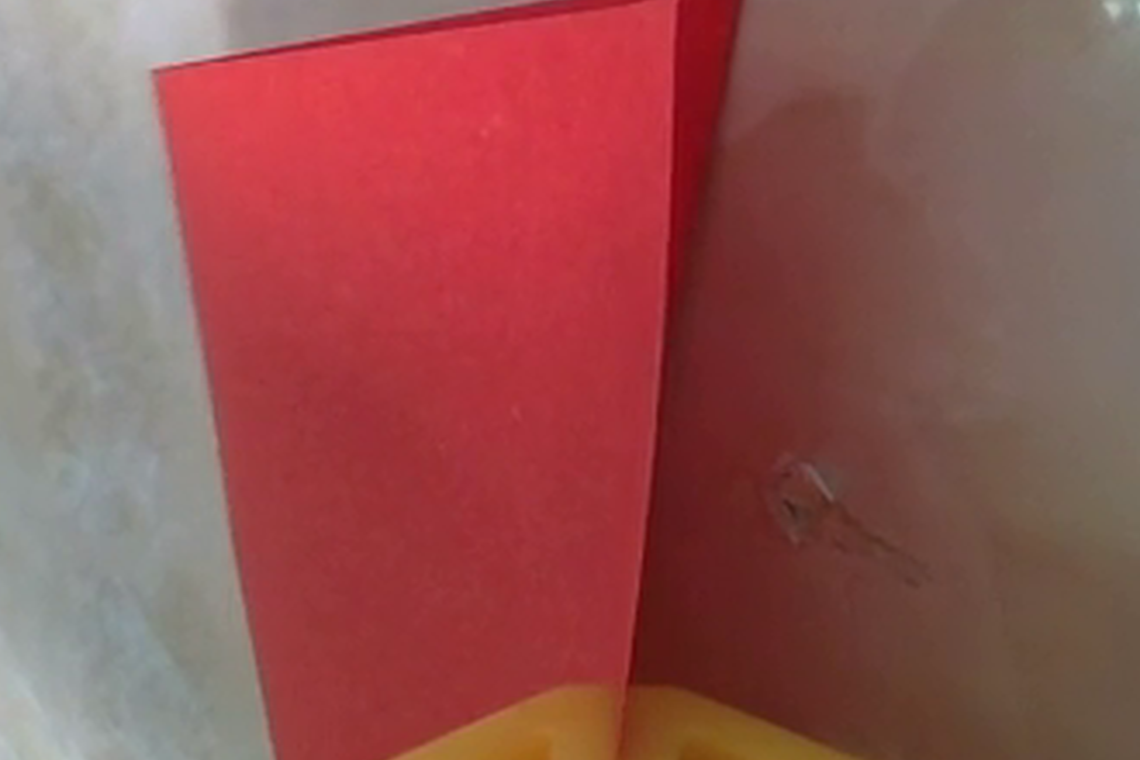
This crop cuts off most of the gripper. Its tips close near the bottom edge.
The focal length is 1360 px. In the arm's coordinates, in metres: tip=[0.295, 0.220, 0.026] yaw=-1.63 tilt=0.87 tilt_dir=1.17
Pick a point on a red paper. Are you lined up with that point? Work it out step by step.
Red paper: at (433, 219)
Going straight down, the gripper lands at: (788, 671)
Offset right in the image ≈ -0.039 m
Offset up in the image ≈ 0.031 m
Image right, in the arm's axes = (cos(yaw), sin(yaw)) = (cos(-1.63), sin(-1.63)) = (-0.059, -0.998)
Image up, in the arm's axes = (-sin(yaw), cos(yaw)) = (0.998, -0.059)
Move = offset right × image right + offset up × image up = -0.039 × (-0.059, -0.998) + 0.031 × (0.998, -0.059) = (0.033, 0.037) m
Target = tip + move = (0.295, 0.220) + (0.033, 0.037) = (0.328, 0.257) m
Distance to move = √(0.033² + 0.037²) = 0.050 m
Lined up (within 0.02 m)? 0.050 ≥ 0.02, so no
